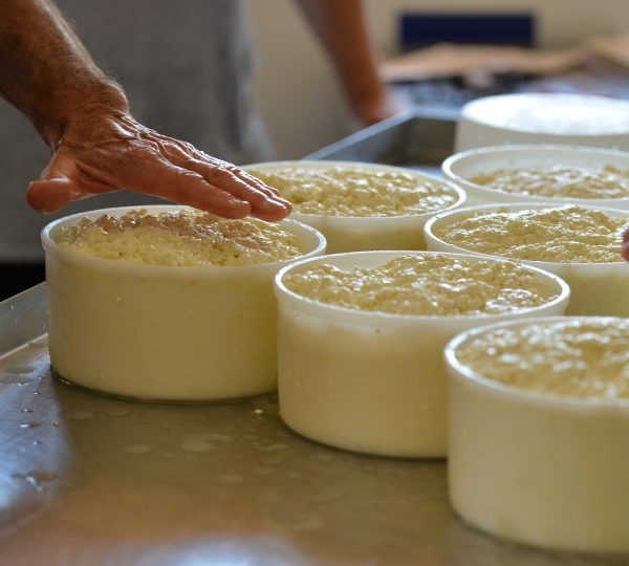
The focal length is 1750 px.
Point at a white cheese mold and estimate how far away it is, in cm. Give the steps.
Position in the image: (373, 364)
Edge pixels: (279, 387), (562, 311)
Span in pixels = sqrt((562 - 279)^2 + (387 - 311)^2) = 293 px
Actual span: about 21.6 cm
Distance from the camera = focal length * actual span / span in pixels = 1750 * 21.6 / 293 = 129.0 cm
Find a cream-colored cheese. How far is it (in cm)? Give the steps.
Position in the image: (425, 286)
Edge pixels: (284, 282), (552, 295)
Span in pixels = sqrt((552 - 284)^2 + (295 - 282)^2) = 268 px
Actual span: about 20.5 cm
Distance from the camera = focal length * actual span / span in pixels = 1750 * 20.5 / 268 = 133.9 cm
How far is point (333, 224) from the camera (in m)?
1.54
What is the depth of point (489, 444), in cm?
117.8
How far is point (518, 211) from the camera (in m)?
1.56
